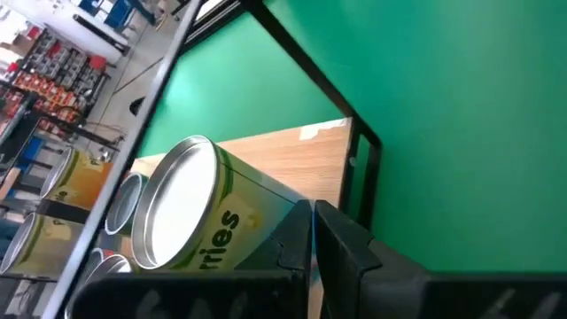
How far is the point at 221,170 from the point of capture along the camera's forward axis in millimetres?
132

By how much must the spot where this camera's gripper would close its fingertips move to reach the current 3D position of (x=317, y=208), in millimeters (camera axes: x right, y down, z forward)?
(0, -4, -14)

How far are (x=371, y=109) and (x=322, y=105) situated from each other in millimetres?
60

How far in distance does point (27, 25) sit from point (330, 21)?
21.534 feet

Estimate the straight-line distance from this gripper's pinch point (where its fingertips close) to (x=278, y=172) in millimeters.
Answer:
135

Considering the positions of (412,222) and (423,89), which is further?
(423,89)

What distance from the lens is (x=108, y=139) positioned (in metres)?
3.606

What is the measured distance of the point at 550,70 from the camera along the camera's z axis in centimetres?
18.6

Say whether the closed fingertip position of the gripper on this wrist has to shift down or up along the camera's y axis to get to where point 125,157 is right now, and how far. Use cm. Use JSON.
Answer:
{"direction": "up", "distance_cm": 2.1}

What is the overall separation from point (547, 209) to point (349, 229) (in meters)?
0.151

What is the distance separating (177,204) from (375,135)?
0.526 feet

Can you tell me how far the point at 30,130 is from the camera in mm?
2809

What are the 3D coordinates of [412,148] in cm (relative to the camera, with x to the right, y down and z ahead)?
(9.9, -1.1, 22.4)

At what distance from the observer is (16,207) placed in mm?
2511

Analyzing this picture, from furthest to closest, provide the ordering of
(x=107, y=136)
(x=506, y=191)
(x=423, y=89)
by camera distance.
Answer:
(x=107, y=136) > (x=423, y=89) > (x=506, y=191)

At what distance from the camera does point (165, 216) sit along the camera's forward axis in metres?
0.143

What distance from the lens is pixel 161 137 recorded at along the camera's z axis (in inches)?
22.07

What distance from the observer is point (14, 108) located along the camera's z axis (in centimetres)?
277.5

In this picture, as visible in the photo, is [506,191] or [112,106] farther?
[112,106]

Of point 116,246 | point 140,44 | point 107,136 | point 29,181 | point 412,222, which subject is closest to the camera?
point 412,222

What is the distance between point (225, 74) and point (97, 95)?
5915 mm

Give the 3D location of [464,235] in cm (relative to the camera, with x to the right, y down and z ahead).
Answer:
(11.2, 4.6, 17.8)

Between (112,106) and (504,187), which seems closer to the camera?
(504,187)

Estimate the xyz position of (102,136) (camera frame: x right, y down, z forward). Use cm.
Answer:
(-239.5, -34.1, 371.3)

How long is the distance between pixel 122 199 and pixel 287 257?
0.292 metres

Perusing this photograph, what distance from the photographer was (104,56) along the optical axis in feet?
17.916

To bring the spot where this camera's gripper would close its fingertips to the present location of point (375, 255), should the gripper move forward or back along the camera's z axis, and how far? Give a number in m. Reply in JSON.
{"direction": "back", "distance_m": 0.046}
